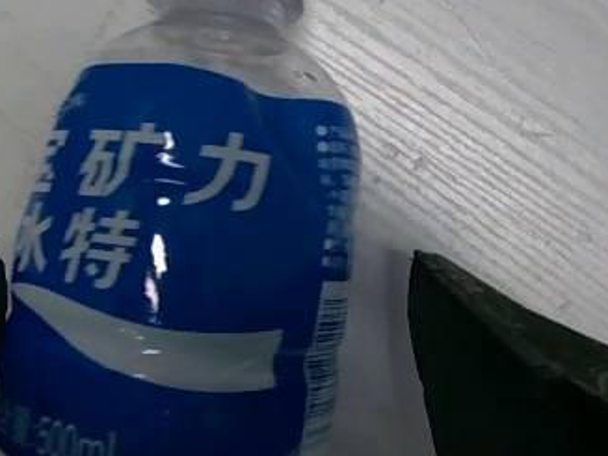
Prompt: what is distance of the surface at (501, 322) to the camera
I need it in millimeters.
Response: 105 mm.

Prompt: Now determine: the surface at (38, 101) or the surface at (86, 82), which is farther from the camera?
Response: The surface at (38, 101).

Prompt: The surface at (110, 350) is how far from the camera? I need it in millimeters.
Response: 108 mm.

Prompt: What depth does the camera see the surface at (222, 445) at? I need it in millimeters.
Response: 112 mm.

